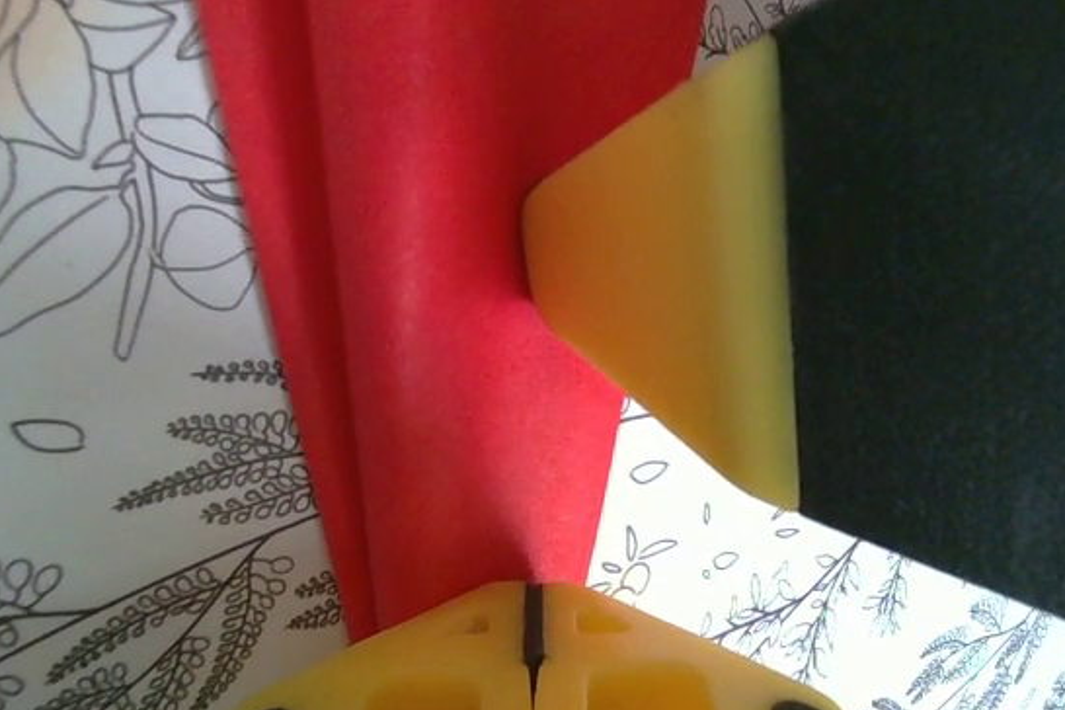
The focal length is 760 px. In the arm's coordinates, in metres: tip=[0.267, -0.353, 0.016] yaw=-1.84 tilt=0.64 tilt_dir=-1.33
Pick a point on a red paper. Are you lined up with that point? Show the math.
Red paper: at (474, 24)
Spot straight below the gripper: (520, 611)
Offset right in the picture ≈ -0.007 m
Offset up in the picture ≈ 0.068 m
Picture right, in the arm's axes = (cos(yaw), sin(yaw)) = (cos(-1.84), sin(-1.84)) = (-0.266, -0.964)
Picture up, in the arm's axes = (-sin(yaw), cos(yaw)) = (0.964, -0.266)
Move = offset right × picture right + offset up × picture up = -0.007 × (-0.266, -0.964) + 0.068 × (0.964, -0.266) = (0.067, -0.011) m
Goal = tip + move = (0.267, -0.353) + (0.067, -0.011) = (0.334, -0.364) m
Distance to move = √(0.067² + (-0.011)²) = 0.068 m
Lined up (within 0.02 m)? 0.068 ≥ 0.02, so no
